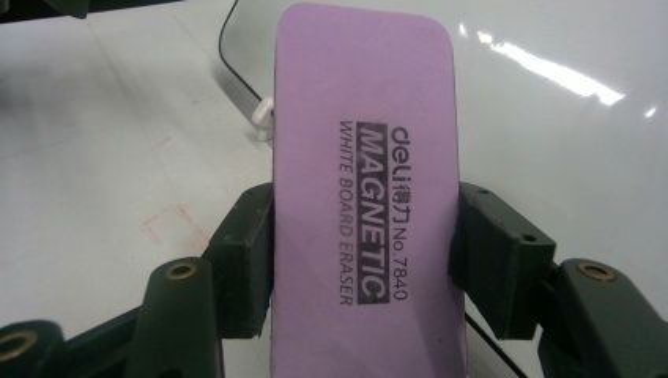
The range from the camera to the eraser @ (366, 196) is 8.0 cm.
The range from the camera to pixel (125, 68) is 34.5 cm.
The range from the camera to pixel (144, 203) is 23.0 cm.
The range from the camera to pixel (300, 229) is 7.7 cm.
The range from the camera to pixel (65, 262) is 19.8 cm.
The range from the camera to pixel (60, 140) is 26.8 cm.
